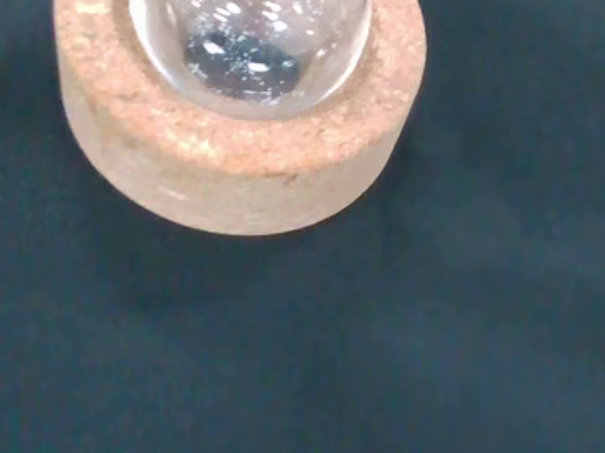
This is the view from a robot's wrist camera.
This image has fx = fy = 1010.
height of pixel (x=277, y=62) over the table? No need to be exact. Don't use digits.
four centimetres
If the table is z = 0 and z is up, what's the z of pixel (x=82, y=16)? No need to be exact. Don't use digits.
three centimetres
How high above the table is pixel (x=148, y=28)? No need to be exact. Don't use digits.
three centimetres
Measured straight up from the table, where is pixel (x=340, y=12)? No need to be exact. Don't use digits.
four centimetres
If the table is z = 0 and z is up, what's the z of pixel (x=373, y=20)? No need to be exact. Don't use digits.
three centimetres
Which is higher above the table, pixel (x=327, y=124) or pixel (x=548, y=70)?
pixel (x=327, y=124)
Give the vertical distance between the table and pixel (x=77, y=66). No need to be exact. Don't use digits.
three centimetres
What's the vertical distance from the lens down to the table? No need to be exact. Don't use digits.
twenty-one centimetres
